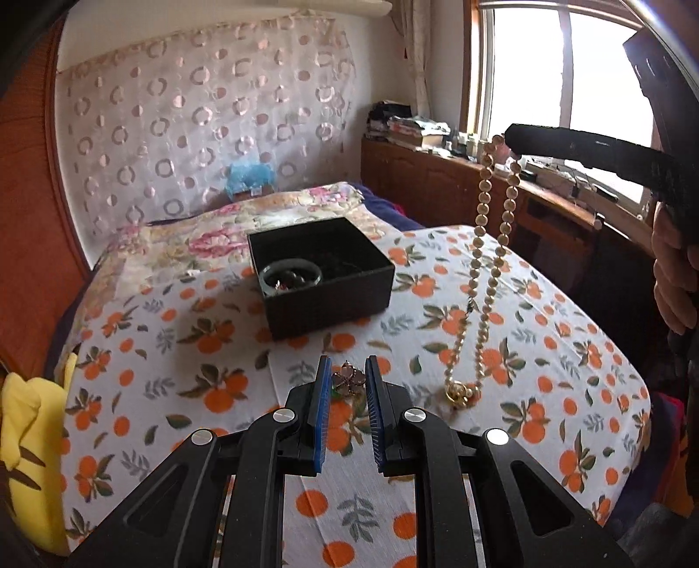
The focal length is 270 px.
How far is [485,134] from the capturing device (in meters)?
1.60

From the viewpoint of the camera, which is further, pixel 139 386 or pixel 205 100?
pixel 205 100

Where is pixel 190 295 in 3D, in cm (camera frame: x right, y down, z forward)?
(-20.0, -0.3, 29.8)

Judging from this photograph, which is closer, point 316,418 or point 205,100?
point 316,418

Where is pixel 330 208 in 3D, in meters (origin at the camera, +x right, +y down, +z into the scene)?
(-0.091, -0.437, 1.275)

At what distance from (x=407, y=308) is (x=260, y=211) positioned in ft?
3.81

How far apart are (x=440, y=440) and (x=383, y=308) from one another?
0.22 m

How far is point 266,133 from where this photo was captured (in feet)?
5.57

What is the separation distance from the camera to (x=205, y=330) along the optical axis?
0.838ft

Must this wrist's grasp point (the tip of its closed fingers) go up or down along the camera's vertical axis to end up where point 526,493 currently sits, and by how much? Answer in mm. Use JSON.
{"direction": "down", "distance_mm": 18}

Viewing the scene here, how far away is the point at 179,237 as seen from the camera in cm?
105.2

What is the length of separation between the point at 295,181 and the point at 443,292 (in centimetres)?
199.9

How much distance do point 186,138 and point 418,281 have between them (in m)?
1.98

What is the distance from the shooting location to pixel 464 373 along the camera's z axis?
227mm

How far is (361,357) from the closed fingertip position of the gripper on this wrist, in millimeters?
113

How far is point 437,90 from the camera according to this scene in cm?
158.7

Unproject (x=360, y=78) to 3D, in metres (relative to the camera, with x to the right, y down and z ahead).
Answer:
(0.092, -1.806, 1.675)

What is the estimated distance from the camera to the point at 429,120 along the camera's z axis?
5.278ft

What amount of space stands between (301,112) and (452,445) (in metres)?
2.21

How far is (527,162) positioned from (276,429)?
72.57 inches

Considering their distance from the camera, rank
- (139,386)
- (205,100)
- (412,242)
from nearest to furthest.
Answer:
(139,386), (412,242), (205,100)

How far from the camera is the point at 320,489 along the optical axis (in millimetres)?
149

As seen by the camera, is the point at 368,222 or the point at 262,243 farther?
the point at 368,222

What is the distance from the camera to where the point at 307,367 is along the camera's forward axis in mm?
230

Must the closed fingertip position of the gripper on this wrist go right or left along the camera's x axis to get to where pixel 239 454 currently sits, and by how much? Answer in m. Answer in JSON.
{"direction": "left", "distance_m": 0.030}

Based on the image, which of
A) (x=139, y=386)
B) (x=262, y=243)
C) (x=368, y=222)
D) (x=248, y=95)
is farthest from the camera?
(x=248, y=95)

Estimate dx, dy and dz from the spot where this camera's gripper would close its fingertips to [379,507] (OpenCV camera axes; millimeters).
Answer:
(21, 107, 9)
